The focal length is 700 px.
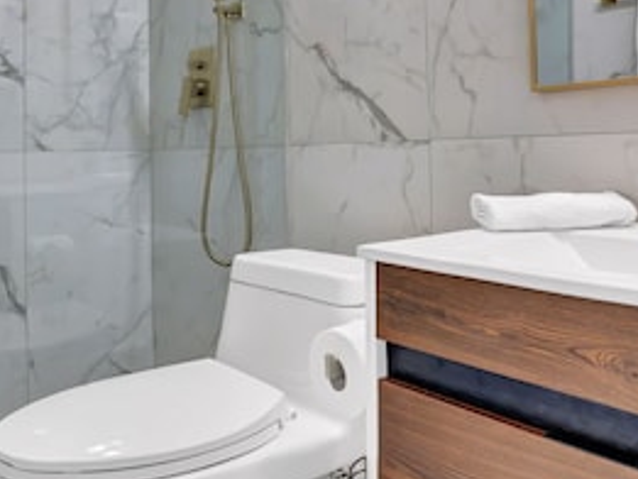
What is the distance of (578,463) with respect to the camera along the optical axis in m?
0.74

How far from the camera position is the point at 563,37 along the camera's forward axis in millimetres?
1206

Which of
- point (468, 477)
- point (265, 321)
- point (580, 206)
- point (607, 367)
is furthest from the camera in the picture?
point (265, 321)

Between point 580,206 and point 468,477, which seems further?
point 580,206

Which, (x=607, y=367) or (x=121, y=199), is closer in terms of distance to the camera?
(x=607, y=367)

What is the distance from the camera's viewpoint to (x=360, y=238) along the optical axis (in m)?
1.61

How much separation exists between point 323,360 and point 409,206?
0.44m

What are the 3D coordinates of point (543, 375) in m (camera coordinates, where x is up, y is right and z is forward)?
(-0.13, 0.23, 0.77)

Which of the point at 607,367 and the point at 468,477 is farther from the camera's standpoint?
the point at 468,477

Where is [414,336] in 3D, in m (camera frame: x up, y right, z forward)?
(-0.11, 0.12, 0.91)

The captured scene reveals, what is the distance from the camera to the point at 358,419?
1.28m

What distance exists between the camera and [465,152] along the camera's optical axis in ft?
4.54

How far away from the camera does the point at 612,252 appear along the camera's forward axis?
1021 millimetres

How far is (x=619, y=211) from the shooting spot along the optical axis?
1100 mm

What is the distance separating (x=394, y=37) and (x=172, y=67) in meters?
0.68

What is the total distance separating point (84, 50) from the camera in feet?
5.85

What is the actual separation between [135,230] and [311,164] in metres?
0.56

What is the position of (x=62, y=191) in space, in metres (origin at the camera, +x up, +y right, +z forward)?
(0.13, -0.67, 1.78)

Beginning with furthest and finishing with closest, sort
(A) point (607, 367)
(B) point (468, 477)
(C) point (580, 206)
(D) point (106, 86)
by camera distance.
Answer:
(D) point (106, 86), (C) point (580, 206), (B) point (468, 477), (A) point (607, 367)

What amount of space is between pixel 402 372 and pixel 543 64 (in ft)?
2.04

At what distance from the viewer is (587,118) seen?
3.94ft

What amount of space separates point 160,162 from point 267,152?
0.32 m

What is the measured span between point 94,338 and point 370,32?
42.4 inches
